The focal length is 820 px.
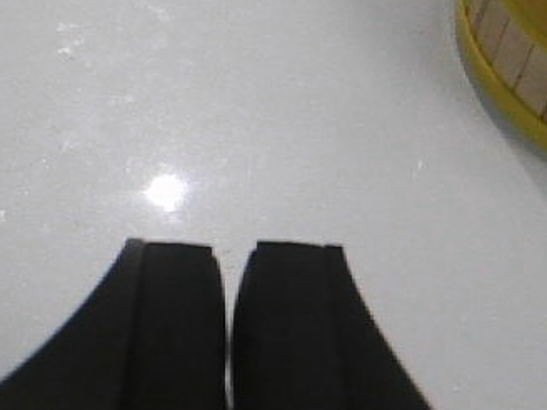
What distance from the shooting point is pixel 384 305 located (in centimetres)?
34.7

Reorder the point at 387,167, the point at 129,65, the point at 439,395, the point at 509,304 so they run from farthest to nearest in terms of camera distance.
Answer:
the point at 129,65, the point at 387,167, the point at 509,304, the point at 439,395

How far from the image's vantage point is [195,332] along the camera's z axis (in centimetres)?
9.6

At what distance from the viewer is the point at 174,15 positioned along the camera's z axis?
42.5cm

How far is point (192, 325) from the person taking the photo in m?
0.10

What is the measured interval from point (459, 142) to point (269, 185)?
0.09 m

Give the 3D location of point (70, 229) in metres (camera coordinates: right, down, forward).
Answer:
(-0.089, 0.011, 0.359)

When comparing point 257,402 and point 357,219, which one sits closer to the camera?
point 257,402

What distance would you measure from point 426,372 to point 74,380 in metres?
0.27

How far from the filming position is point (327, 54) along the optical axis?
415 millimetres

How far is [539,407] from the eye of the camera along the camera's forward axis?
1.077 feet

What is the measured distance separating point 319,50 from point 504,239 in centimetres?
13.1

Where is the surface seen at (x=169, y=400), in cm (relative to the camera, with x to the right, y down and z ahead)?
(-1.1, 1.9, 8.4)

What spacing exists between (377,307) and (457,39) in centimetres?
15.5

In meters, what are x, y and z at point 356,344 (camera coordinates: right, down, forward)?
(0.009, 0.015, 0.095)

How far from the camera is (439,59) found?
0.42 meters

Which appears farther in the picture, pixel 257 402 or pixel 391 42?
pixel 391 42

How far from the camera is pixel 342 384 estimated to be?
0.09m

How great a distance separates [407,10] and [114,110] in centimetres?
16.5

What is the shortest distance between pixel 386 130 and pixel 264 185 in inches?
2.61

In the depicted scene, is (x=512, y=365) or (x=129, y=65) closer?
(x=512, y=365)

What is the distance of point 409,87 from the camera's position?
406 millimetres

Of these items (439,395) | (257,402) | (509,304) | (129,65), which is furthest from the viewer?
(129,65)
